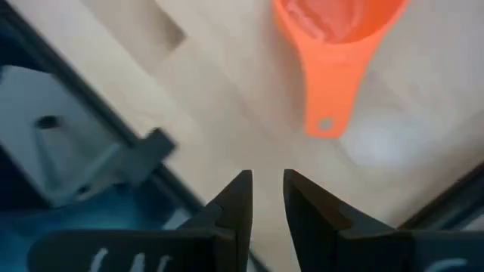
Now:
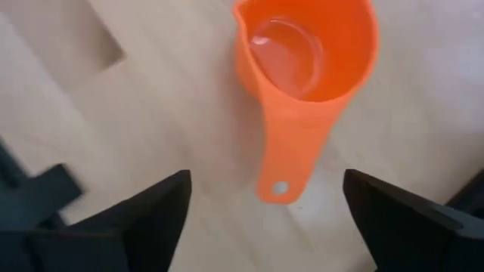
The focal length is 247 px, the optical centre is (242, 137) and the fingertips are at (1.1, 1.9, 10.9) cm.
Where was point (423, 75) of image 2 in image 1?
out of view
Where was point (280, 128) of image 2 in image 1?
[316, 71]
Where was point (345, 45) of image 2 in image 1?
out of view
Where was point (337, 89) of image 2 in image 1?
[375, 25]
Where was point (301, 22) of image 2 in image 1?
out of view
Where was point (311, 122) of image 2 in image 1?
[347, 62]
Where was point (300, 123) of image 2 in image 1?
[336, 65]
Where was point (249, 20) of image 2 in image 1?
out of view
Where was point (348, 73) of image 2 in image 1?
[386, 7]
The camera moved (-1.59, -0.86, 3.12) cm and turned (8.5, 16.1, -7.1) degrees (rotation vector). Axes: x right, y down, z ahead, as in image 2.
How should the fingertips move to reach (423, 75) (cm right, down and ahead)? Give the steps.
In image 1: out of view, so can't triangulate
Depth ≈ 22.6 cm
Right of the camera ≈ 16.7 cm
Down from the camera ≈ -5.8 cm
From the fingertips = (right, down, depth) − fingertips = (16.7, -5.8, 22.6) − (1.1, 1.9, 10.9) = (15.6, -7.7, 11.7) cm
Is that point where the fingertips would close? no
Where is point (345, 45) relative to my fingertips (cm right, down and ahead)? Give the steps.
In image 1: out of view, so can't triangulate
Depth ≈ 16.5 cm
Right of the camera = (x − centre x) × depth ÷ focal length = (345 − 242) × 16.5 ÷ 247 = 6.9 cm
Down from the camera = (y − centre y) × depth ÷ focal length = (45 − 137) × 16.5 ÷ 247 = -6.1 cm
From the fingertips = (right, down, depth) − fingertips = (6.9, -6.1, 16.5) − (1.1, 1.9, 10.9) = (5.8, -8.0, 5.6) cm
Is that point where the fingertips would close? no
